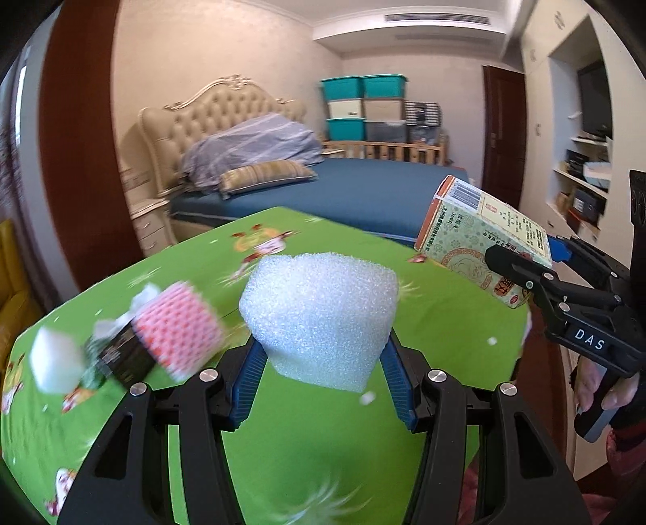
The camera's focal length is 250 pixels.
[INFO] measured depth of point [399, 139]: 282.7 centimeters
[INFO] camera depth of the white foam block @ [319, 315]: 8.9 centimeters
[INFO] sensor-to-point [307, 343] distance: 9.4 centimeters
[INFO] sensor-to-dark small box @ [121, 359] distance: 16.5 centimeters
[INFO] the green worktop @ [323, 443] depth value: 15.3 centimeters
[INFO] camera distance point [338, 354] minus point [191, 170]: -134.2 centimeters
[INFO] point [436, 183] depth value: 135.3 centimeters
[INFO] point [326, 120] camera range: 325.1 centimeters
